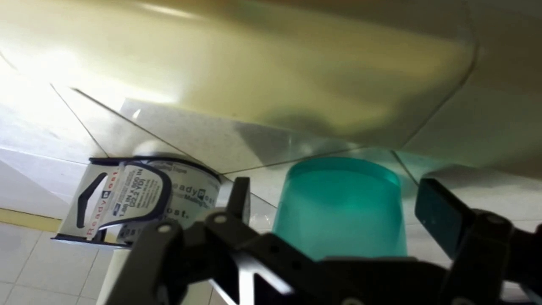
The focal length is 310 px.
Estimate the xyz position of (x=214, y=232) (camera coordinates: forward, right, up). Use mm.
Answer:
(107, -20, -27)

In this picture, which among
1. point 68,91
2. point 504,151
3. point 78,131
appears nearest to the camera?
point 504,151

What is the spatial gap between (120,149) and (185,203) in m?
0.054

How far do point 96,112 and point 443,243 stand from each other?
174 millimetres

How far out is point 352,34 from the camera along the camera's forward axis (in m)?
0.087

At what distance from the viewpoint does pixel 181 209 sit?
17.9cm

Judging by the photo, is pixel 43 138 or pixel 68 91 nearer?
pixel 68 91

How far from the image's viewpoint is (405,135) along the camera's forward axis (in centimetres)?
11.9

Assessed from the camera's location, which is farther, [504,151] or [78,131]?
[78,131]

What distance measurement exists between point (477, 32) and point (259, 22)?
6.4 cm

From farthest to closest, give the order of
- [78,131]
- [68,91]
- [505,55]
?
[78,131]
[68,91]
[505,55]

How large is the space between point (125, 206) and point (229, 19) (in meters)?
0.125

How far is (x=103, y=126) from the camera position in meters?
0.169

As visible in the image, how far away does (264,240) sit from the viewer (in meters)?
0.095

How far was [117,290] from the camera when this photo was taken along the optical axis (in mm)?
81

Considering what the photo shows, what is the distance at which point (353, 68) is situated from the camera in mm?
94

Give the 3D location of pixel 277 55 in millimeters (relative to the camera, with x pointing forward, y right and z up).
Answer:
(93, 1, 29)

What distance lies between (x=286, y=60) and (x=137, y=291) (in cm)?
7.6

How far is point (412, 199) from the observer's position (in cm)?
18.4

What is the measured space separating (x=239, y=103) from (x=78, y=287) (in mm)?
572

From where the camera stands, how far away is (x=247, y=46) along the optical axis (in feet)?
0.301

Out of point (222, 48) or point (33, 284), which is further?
point (33, 284)

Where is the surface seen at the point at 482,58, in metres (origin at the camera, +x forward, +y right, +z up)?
(0.089, 0.060, 0.028)
